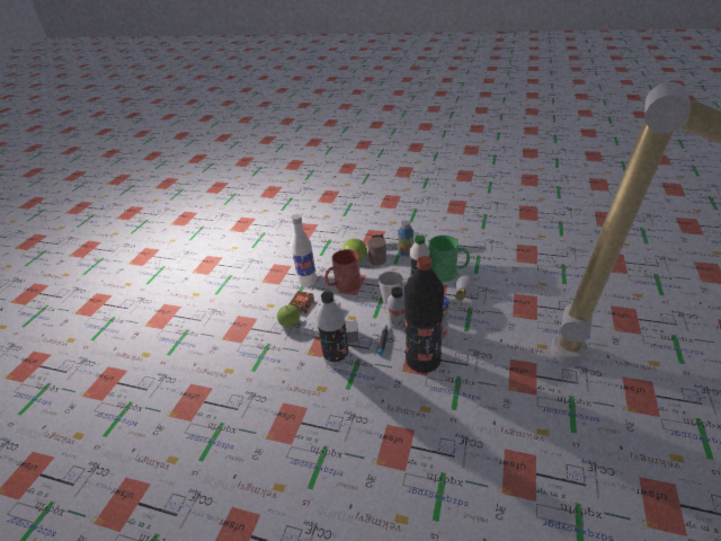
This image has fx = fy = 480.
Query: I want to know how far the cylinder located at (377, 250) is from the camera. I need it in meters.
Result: 1.49 metres.
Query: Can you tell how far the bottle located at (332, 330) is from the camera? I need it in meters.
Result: 1.13 metres.
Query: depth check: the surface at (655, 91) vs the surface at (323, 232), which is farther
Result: The surface at (323, 232).
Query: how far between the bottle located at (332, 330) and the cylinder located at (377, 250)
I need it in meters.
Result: 0.43 metres.
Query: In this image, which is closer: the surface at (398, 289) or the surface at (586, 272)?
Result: The surface at (586, 272).
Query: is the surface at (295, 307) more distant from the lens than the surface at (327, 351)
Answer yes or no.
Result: Yes.
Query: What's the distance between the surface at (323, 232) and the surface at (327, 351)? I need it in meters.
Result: 0.62 metres.
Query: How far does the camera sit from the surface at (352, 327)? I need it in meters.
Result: 1.26 metres.
